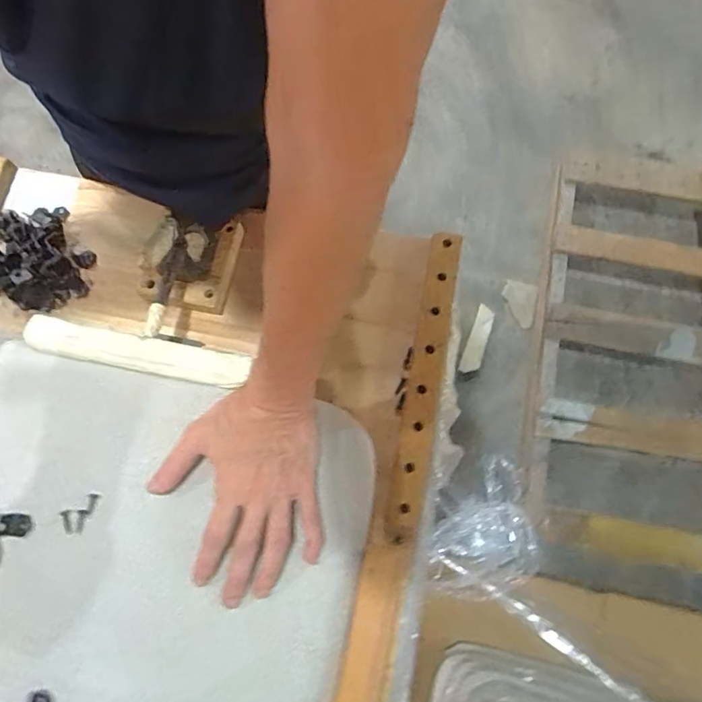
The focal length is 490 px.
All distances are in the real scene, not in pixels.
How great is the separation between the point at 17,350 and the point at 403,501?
377 millimetres

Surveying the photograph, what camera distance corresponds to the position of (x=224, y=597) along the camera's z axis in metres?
0.390

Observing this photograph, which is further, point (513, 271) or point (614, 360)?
point (513, 271)

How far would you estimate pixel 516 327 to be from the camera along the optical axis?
1.248 metres

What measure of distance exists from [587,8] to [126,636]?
189.9 cm

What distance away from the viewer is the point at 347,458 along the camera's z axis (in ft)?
1.394

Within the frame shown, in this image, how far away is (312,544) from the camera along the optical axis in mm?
399

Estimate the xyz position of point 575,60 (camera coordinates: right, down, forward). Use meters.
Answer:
(0.669, -0.864, 1.449)

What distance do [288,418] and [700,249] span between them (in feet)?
4.147

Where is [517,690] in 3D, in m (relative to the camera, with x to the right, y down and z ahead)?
(0.306, 0.624, 0.893)

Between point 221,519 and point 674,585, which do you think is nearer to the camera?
point 221,519

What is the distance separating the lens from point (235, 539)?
0.385 meters

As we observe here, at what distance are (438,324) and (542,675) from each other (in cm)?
82.0

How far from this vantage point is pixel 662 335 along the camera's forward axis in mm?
1166

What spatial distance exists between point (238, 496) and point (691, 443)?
3.328 ft

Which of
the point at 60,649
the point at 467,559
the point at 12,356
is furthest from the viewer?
the point at 467,559

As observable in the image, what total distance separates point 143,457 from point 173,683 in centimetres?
17.6

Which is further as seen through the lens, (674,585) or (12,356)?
(674,585)

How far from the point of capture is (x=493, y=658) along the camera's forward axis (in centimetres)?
94.7

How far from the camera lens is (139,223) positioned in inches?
21.08

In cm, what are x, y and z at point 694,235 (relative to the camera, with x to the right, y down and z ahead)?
(87.8, -29.6, 124.4)

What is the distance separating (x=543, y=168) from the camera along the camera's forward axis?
1.352m

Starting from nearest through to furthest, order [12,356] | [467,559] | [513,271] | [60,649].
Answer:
[60,649] < [12,356] < [467,559] < [513,271]
